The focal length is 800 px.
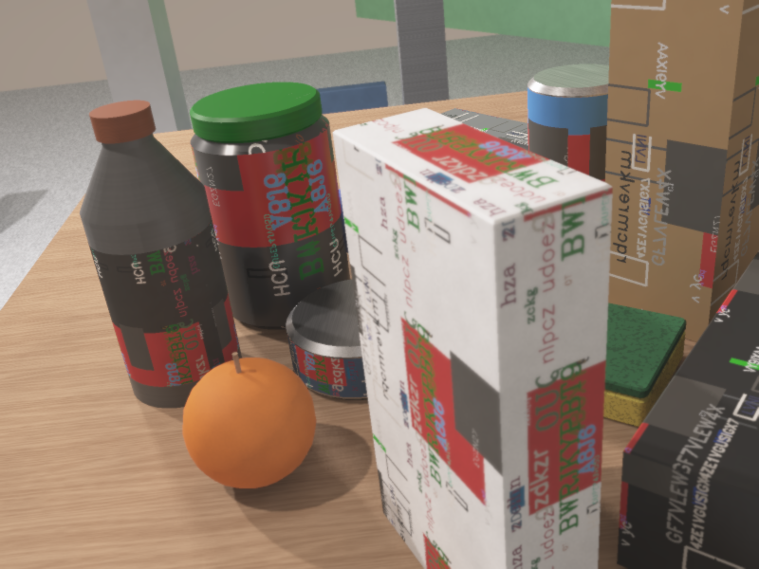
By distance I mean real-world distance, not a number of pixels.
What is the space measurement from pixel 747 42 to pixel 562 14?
439.4cm

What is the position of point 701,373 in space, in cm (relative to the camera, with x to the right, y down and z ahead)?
(13.3, 3.7, 33.2)

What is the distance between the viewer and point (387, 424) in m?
0.319

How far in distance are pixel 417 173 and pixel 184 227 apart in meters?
0.209

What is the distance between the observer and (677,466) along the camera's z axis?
28.6cm

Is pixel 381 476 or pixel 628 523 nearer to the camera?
pixel 628 523

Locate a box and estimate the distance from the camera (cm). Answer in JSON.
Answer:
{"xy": [479, 339], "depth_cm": 22.4}

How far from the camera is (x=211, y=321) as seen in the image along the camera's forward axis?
0.440 m

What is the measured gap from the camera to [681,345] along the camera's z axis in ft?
1.424

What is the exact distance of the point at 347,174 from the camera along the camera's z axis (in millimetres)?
278

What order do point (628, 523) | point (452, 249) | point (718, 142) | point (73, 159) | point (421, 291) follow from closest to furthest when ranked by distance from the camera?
1. point (452, 249)
2. point (421, 291)
3. point (628, 523)
4. point (718, 142)
5. point (73, 159)

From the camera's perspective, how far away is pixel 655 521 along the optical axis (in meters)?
0.302

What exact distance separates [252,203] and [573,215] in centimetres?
28.8

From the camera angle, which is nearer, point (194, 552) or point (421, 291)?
point (421, 291)

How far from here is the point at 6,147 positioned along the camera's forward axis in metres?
3.778

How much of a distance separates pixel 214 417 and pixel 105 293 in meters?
0.117

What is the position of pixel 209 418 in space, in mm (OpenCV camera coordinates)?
(-76, 60, 358)

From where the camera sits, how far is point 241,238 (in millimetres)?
481
